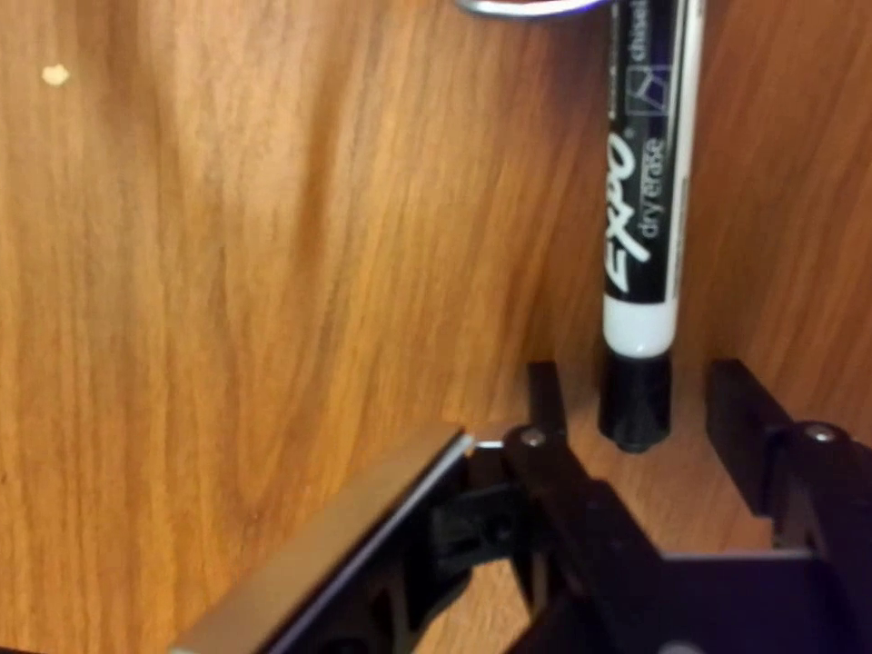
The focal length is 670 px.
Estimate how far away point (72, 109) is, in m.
0.144
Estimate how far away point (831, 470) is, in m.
0.112
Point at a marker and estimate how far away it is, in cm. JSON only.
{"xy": [645, 209], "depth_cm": 13.6}
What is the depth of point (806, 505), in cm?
10.1
